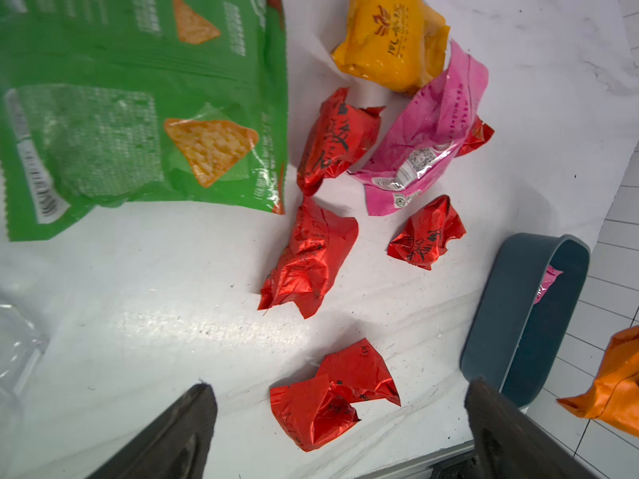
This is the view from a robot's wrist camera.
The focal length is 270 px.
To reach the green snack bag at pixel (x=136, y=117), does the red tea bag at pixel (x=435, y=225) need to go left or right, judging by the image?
Left

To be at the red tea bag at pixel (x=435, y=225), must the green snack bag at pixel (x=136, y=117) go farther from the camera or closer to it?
Farther

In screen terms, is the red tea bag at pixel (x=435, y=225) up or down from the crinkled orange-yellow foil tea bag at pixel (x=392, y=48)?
Down

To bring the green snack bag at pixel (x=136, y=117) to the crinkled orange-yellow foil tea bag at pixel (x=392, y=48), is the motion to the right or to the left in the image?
Right

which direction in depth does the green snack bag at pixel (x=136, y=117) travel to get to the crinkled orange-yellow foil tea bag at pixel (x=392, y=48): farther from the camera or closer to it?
Farther

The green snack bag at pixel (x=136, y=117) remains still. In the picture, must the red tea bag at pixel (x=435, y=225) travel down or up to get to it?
Up

